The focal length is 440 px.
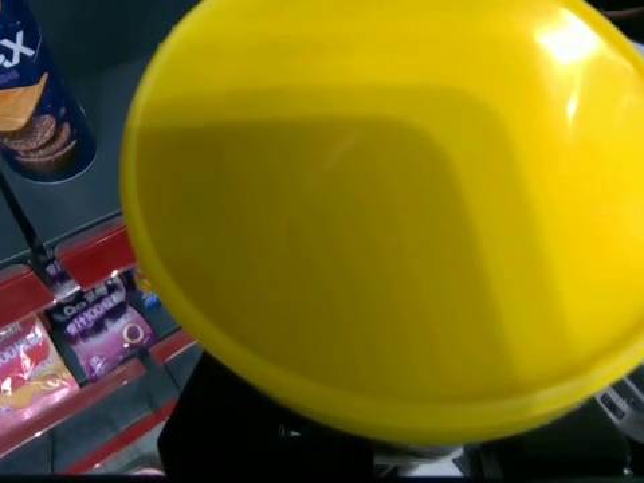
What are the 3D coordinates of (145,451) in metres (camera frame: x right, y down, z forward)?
(-0.407, 0.487, 1.026)

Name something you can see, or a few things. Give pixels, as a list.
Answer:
- lid [413,201]

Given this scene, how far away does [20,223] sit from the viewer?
334 mm

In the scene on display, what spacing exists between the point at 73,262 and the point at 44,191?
0.061 meters

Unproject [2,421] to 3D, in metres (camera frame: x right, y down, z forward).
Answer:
(-0.451, 0.256, 0.631)

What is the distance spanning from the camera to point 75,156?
13.23 inches

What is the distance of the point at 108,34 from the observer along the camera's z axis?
41.7 cm

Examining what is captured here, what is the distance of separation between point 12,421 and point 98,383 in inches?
4.61

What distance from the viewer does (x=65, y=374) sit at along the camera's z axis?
0.663m

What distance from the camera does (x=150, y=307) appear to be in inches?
28.32

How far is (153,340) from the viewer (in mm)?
703

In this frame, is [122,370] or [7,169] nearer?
[7,169]

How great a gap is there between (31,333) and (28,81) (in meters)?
0.509

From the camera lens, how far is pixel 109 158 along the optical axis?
0.363 meters

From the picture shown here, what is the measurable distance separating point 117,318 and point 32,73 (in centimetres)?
50.4

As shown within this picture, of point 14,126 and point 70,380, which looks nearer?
point 14,126

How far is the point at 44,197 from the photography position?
34.3 cm
